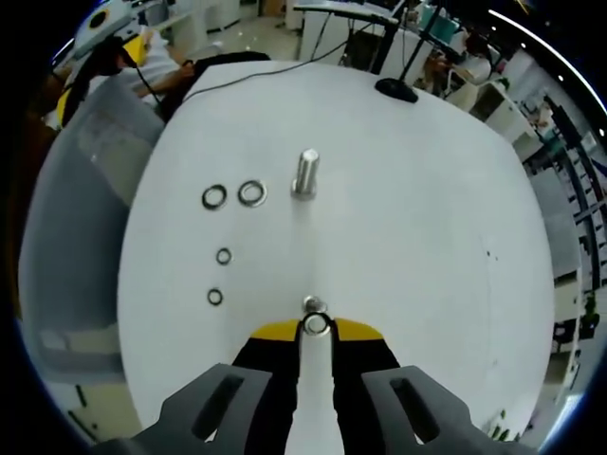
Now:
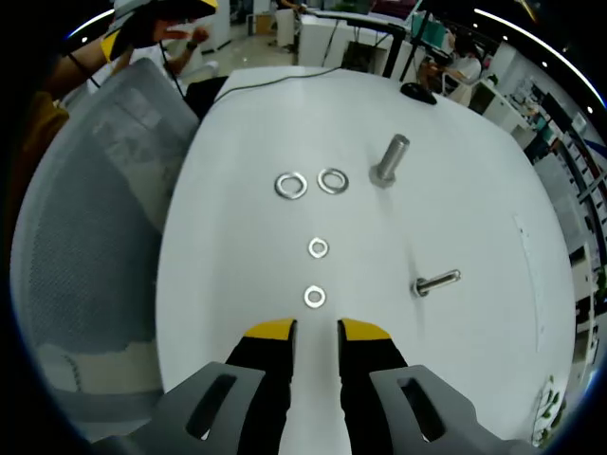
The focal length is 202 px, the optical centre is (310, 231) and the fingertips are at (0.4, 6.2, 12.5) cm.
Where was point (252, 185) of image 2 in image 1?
[185, 196]
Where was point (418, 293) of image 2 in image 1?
[307, 312]
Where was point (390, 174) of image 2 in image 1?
[308, 188]
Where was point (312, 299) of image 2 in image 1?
[214, 300]
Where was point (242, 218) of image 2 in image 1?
[174, 225]
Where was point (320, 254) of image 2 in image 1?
[224, 262]
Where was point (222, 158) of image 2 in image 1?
[170, 168]
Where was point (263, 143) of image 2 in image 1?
[204, 153]
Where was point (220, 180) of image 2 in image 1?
[165, 190]
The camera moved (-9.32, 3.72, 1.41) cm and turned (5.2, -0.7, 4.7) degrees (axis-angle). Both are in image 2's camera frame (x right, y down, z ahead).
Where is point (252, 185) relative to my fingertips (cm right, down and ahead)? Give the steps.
In image 1: (185, 196)
Lens distortion: too large to triangulate
Depth by eye ~ 20.9 cm
Right of the camera ~ -6.3 cm
Down from the camera ~ -5.0 cm
Offset = (right, down, depth) - fingertips = (-6.3, -5.0, 20.9) - (0.4, 6.2, 12.5) = (-6.7, -11.2, 8.4) cm
Is that point where the fingertips would close? no
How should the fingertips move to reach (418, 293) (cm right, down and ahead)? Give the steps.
In image 1: (307, 312)
Lens distortion: too large to triangulate
Depth by eye ~ 16.6 cm
Right of the camera ~ 10.3 cm
Down from the camera ~ 5.9 cm
Offset = (right, down, depth) - fingertips = (10.3, 5.9, 16.6) - (0.4, 6.2, 12.5) = (9.9, -0.3, 4.1) cm
Is that point where the fingertips would close? no
